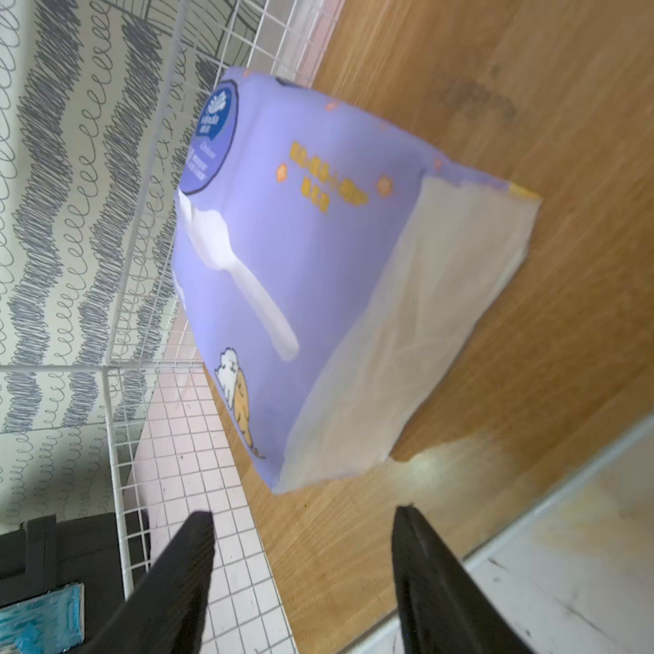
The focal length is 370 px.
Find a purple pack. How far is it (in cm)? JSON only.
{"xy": [349, 248], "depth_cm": 8.4}
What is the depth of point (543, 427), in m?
0.103
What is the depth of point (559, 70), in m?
0.103
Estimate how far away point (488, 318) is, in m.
0.115
